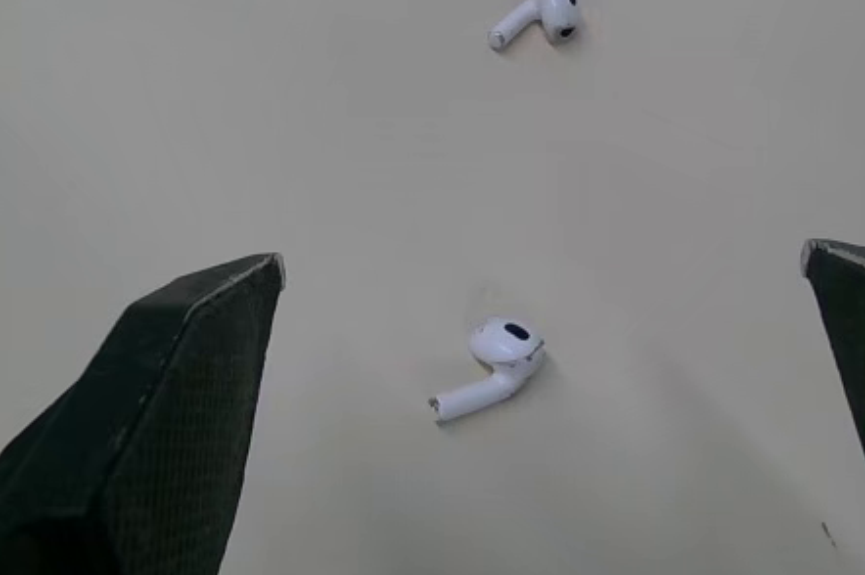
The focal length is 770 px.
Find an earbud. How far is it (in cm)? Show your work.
Position in the image: (503, 345)
Edges: (445, 421), (524, 327)
Size in the image = √((524 - 445)² + (421 - 327)²) = 123 px
Physical size ≈ 3.0 cm
Depth = focal length · physical size / size in the image = 770 · 3.0 / 123 = 18.8 cm
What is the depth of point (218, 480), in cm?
7.7
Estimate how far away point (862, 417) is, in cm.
8.9
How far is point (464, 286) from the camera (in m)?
0.19
